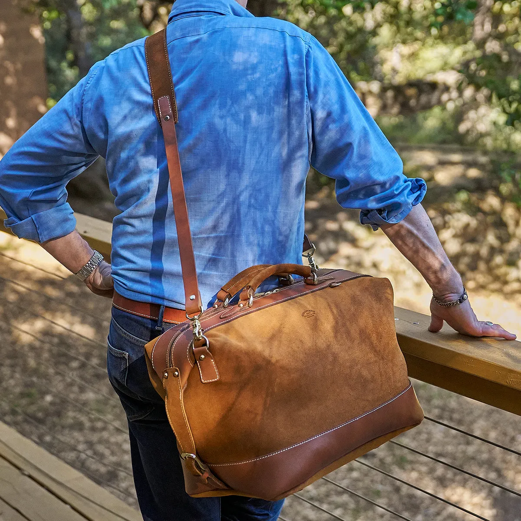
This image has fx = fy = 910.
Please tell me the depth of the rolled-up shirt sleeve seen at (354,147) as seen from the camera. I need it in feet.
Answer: 5.5
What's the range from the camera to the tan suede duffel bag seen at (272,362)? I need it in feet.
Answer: 5.3
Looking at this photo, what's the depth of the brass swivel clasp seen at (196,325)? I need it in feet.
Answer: 5.2
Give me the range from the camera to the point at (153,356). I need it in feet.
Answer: 5.4
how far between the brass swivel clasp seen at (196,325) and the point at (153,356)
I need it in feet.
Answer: 0.3
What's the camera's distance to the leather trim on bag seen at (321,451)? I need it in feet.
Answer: 5.5
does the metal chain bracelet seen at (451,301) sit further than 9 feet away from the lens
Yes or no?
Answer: no
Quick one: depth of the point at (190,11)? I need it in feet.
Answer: 5.6
